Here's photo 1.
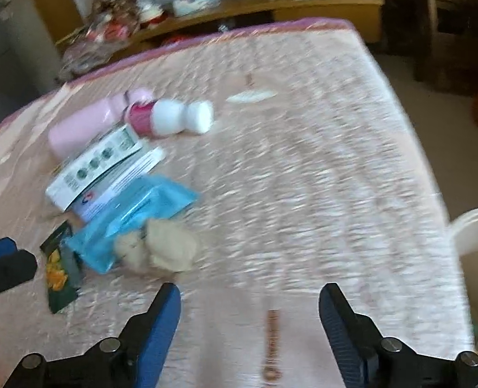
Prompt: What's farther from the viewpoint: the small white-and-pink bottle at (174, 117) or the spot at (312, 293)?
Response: The small white-and-pink bottle at (174, 117).

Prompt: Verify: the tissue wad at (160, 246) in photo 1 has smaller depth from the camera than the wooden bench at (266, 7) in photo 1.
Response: Yep.

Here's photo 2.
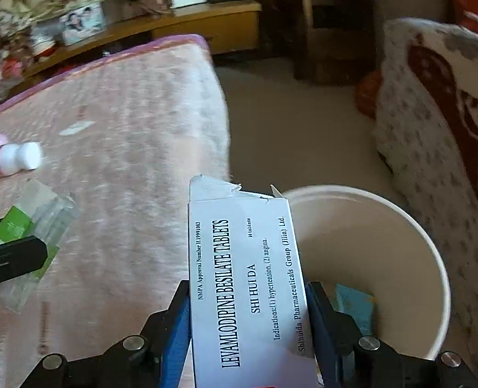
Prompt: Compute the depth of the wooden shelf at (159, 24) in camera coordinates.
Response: 120.0cm.

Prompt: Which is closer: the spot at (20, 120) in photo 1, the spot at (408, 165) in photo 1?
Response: The spot at (408, 165) in photo 1.

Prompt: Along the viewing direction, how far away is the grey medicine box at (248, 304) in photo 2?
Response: 9.8cm.

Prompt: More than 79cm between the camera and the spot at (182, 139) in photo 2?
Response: Nope.

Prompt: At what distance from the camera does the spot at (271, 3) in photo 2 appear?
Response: 140.7cm.

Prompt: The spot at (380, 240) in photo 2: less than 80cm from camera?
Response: Yep.

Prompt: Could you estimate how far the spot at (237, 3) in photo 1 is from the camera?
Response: 126.6cm.

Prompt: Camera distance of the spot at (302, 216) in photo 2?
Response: 37.0cm.

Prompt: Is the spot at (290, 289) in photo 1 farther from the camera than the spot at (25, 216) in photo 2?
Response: Yep.

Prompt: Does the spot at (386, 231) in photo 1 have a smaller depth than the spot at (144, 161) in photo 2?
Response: Yep.

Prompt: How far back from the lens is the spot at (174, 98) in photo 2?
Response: 40.2cm.

